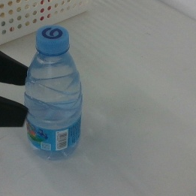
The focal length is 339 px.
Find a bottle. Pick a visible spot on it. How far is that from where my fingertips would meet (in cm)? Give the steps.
Where the fingertips would meet: at (99, 183), depth ≈ 11.9 cm
Bottle: at (53, 93), depth ≈ 33.1 cm
Ahead = object depth - fingertip depth = 33.1 - 11.9 = 21.2 cm
Right of the fingertips ≈ -3.3 cm
Down from the fingertips ≈ -3.1 cm
Straight-line distance = √(ahead² + right² + down²) = √(21.2² + (-3.3)² + (-3.1)²) = 21.7 cm
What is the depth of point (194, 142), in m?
0.453
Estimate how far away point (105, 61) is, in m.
0.575
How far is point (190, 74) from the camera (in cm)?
56.0
